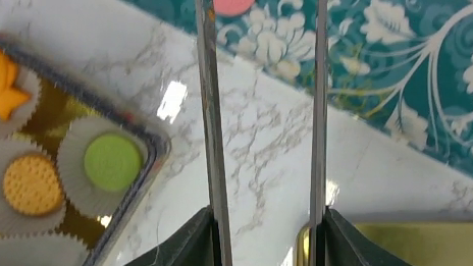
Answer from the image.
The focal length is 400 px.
If the green cookie at 112,158 stays put, which way does the teal floral tray at 444,63 go to reach it, right or left?
Answer:
left
With respect to the picture, does the orange round cookie at 33,192 head down or up to reach the gold tin at 465,255?
Answer:
down
The gold tin at 465,255 stays put; if you carried the orange round cookie at 33,192 there, would you move it right or left across the image?
Answer:
right
In image coordinates, must the teal floral tray at 444,63 move up or down to reach the gold tin at 465,255?
Answer:
down
Looking from the green cookie at 112,158 in the image, is the gold tin at 465,255 up or down?
Answer:
down
Quick one: the orange round cookie at 33,192 wider than 23 mm?
Answer:
yes
